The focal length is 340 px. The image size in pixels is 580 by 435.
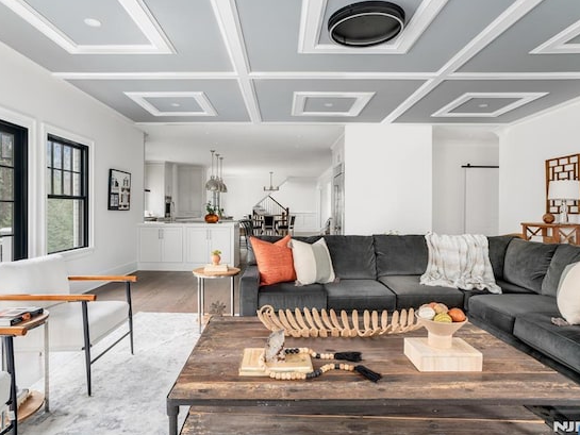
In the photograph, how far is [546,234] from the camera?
472cm

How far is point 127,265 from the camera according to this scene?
18.8 feet

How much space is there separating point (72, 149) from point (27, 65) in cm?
125

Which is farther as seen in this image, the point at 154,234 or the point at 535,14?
the point at 154,234

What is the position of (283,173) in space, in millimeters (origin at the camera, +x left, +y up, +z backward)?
(278, 1739, -13327)

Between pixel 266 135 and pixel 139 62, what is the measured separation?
357cm

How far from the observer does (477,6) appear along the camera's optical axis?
2.42 meters

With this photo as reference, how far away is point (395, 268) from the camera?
3.53 m

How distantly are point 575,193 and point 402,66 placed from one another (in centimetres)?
275

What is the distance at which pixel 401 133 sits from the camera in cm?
588

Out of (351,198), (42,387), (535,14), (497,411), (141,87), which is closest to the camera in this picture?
(497,411)

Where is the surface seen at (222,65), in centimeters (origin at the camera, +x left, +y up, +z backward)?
(68, 154, -335)

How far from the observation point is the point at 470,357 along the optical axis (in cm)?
142

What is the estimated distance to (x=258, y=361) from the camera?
1420 millimetres

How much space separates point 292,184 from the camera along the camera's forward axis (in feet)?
48.7

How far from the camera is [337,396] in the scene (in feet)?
3.96

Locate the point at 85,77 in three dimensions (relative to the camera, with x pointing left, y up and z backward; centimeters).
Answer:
(228, 157, -364)

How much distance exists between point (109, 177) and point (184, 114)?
1.51 meters

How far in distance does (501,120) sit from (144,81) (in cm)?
533

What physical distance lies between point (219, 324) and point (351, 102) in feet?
11.9

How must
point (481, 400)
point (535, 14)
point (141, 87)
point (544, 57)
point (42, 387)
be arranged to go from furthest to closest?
point (141, 87) → point (544, 57) → point (535, 14) → point (42, 387) → point (481, 400)

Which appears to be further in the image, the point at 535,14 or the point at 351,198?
the point at 351,198

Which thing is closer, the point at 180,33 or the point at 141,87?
the point at 180,33
